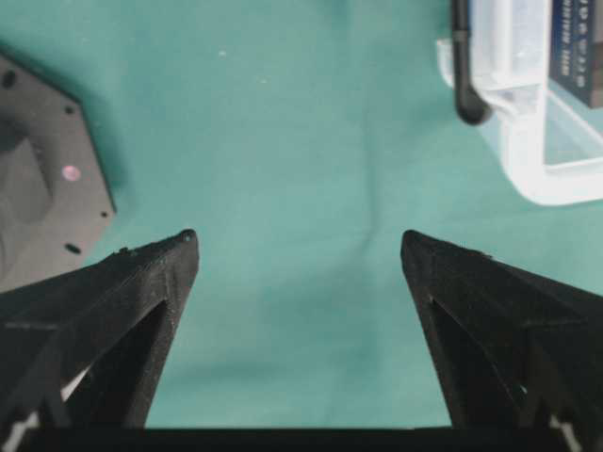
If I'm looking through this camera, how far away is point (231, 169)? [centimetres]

~43.6 centimetres.

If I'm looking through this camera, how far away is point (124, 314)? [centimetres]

~11.8 centimetres.

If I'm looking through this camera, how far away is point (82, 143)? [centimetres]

~40.7 centimetres.

